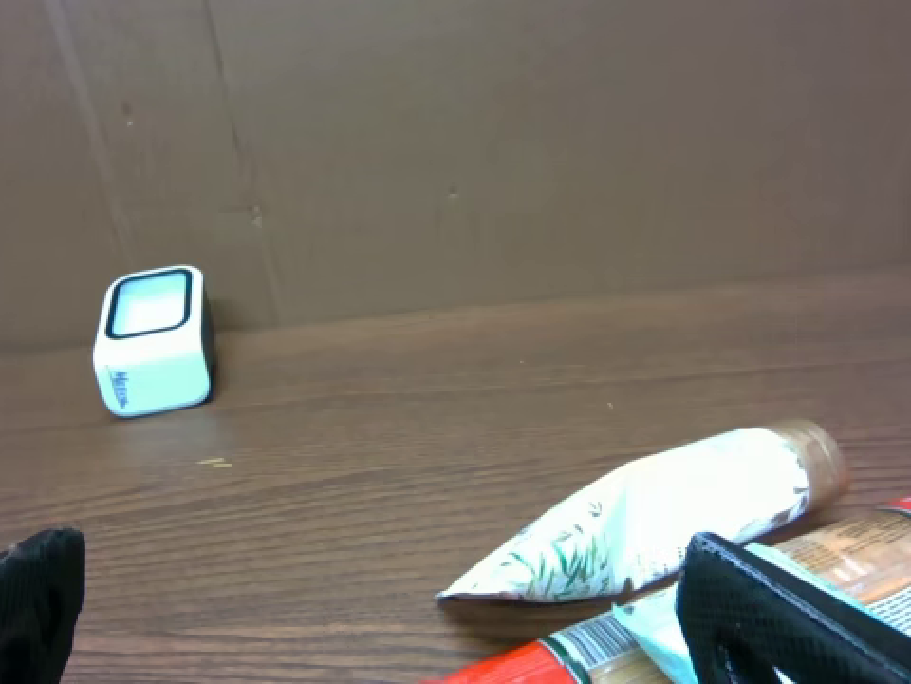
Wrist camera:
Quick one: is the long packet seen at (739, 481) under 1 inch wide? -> no
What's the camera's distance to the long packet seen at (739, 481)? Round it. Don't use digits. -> twelve inches
